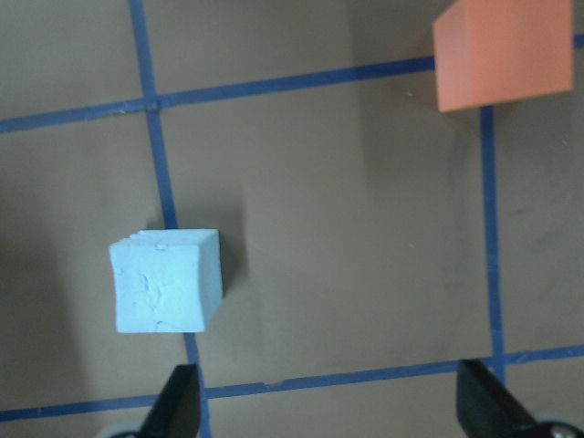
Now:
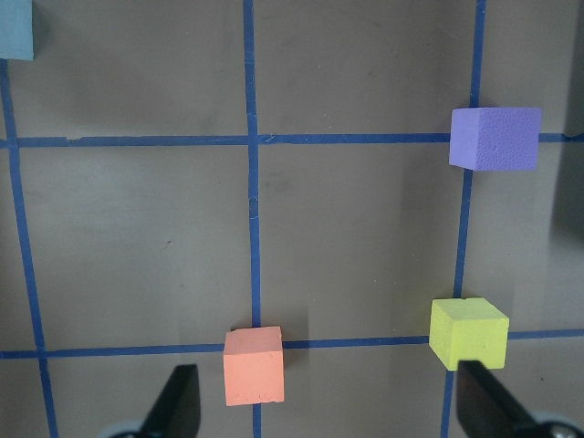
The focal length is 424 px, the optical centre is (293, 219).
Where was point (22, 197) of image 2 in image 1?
out of view
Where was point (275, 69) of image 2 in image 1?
[526, 274]
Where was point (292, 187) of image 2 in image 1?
[551, 412]
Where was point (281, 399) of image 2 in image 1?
out of view
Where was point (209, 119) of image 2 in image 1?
[441, 343]
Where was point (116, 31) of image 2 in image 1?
[320, 253]
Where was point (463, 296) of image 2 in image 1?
out of view
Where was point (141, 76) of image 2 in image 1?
[354, 302]
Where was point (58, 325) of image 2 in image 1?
out of view
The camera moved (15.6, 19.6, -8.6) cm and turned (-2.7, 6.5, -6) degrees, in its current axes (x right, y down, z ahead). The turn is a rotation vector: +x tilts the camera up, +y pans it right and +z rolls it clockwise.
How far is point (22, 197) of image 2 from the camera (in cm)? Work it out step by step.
Match in image 1: out of view, so can't triangulate
Depth by eye: about 44.3 cm
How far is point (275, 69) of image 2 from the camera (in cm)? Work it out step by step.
Match in image 1: (526, 274)
Lens distortion: small
Corrected for the turn = (526, 274) rotated by (2.7, -6.5, 6) degrees = (460, 272)
Parallax in y = 272 - 69 = 203 px
Pixels from centre = 272 - 219 = 53 px
Depth = (focal length * move down - pixels from centre * move ahead) / parallax = (424 * 19.6 - 53 * (-8.6)) / 203 = (8310.4 - (-455.8)) / 203 = 8766.2 / 203 = 43.2 cm
